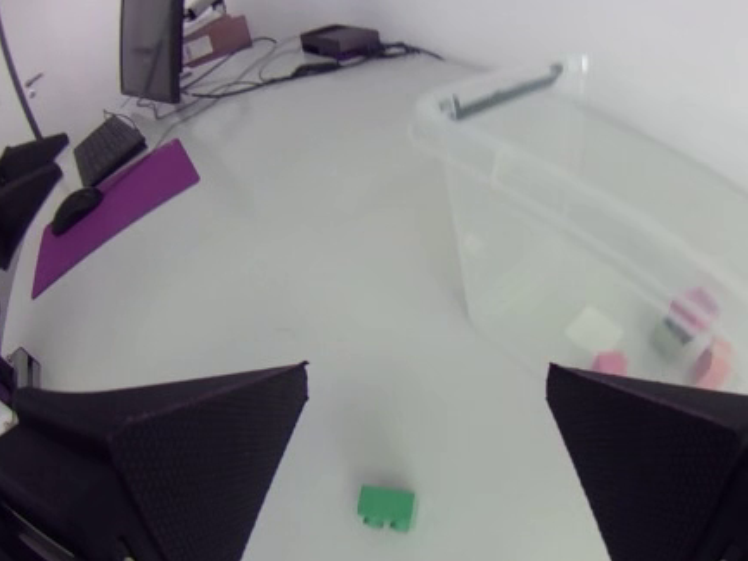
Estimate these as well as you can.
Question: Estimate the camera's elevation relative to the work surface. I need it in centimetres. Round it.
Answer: 27 cm

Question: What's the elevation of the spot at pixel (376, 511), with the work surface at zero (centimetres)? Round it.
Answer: 3 cm

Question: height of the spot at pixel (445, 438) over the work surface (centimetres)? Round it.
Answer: 0 cm

